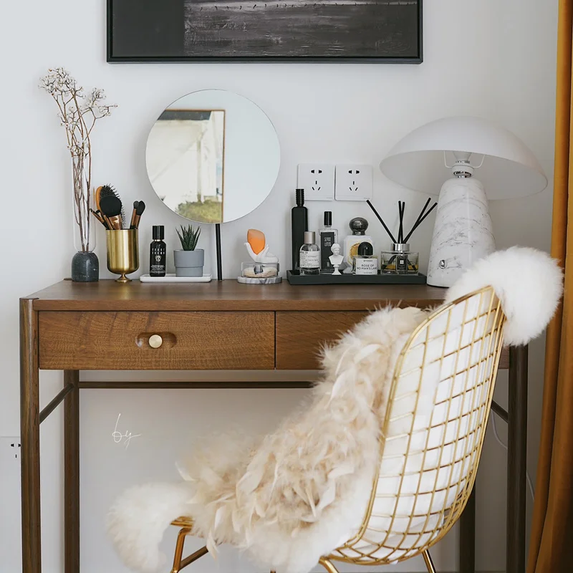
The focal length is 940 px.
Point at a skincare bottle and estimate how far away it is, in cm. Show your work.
Position in the image: (299, 226)
Opposite edges: (294, 269), (301, 189)
Apparent size = sqrt((301 - 294)^2 + (269 - 189)^2) = 80 px
Real size ≈ 17.9 cm
Distance from the camera = focal length * real size / apparent size = 940 * 17.9 / 80 = 210.3 cm
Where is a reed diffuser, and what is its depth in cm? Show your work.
Position in the image: (401, 243)
Opposite edges: (395, 273), (405, 202)
Apparent size = sqrt((405 - 395)^2 + (273 - 202)^2) = 72 px
Real size ≈ 15.8 cm
Distance from the camera = focal length * real size / apparent size = 940 * 15.8 / 72 = 206.3 cm
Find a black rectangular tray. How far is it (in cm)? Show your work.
Position in the image: (354, 279)
Opposite edges: (286, 278), (425, 279)
Apparent size = sqrt((425 - 286)^2 + (279 - 278)^2) = 139 px
Real size ≈ 29.5 cm
Distance from the camera = focal length * real size / apparent size = 940 * 29.5 / 139 = 199.5 cm
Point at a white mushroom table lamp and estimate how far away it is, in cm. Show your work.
Position in the image: (459, 184)
Opposite edges: (449, 286), (470, 118)
Apparent size = sqrt((470 - 449)^2 + (286 - 118)^2) = 169 px
Real size ≈ 34.6 cm
Distance from the camera = focal length * real size / apparent size = 940 * 34.6 / 169 = 192.4 cm
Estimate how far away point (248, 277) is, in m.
2.022
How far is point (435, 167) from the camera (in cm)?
211.7
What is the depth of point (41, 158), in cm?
211.8
